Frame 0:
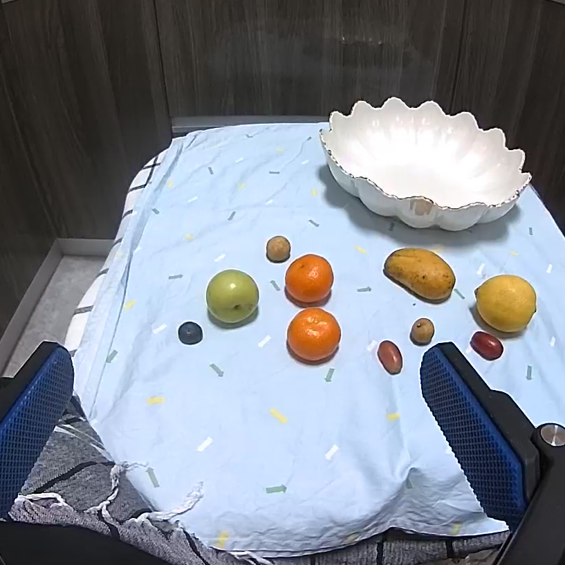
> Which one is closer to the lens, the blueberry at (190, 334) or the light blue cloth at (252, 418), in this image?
light blue cloth
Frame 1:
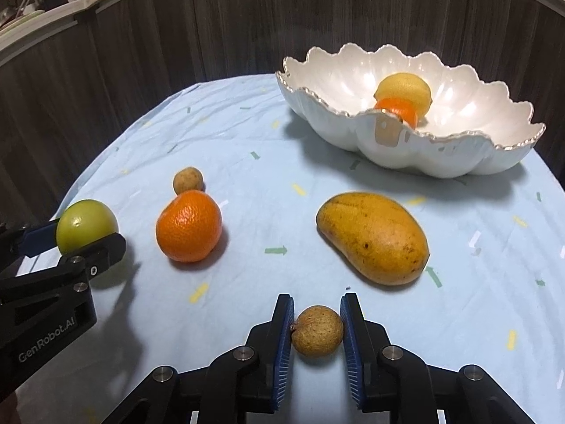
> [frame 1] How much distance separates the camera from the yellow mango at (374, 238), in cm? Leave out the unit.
14
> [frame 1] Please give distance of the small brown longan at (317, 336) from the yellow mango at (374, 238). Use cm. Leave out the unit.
6
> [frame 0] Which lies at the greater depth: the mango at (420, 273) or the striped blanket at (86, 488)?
mango
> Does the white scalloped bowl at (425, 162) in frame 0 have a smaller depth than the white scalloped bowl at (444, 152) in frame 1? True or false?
False
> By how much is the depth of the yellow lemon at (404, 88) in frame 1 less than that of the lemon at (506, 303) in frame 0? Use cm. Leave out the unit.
9
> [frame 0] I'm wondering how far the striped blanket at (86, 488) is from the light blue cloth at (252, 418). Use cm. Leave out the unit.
14
